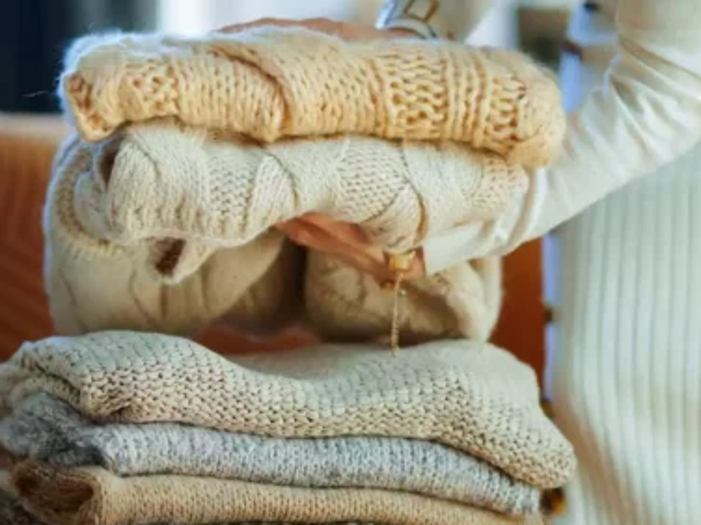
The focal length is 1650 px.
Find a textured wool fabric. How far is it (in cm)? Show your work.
Location: (299, 393)
Edge pixels: (2, 365), (545, 416)
Apparent span = sqrt((545 - 2)^2 + (416 - 365)^2) = 545 px
True span: about 34.0 cm
Distance = focal length * true span / apparent span = 1650 * 34.0 / 545 = 102.9 cm
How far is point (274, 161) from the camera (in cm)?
98.2
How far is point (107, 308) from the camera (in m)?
1.098
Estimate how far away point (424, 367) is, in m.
1.058
